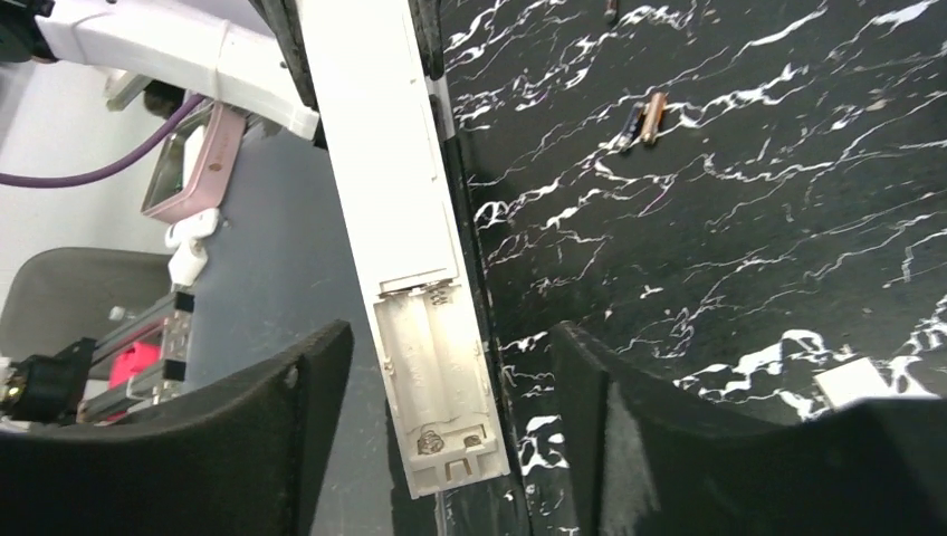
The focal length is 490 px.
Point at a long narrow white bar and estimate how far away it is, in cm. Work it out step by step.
Pixel: (356, 32)
Opposite edges: (352, 249), (455, 226)
Size in the image = √((455 − 352)² + (249 − 226)²) = 106 px
Actual size ≈ 2.7 cm
Depth = focal length × actual size / size in the image = 490 × 2.7 / 106 = 12.5 cm
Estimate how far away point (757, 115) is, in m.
0.351
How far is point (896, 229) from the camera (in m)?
0.284
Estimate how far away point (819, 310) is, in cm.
29.2
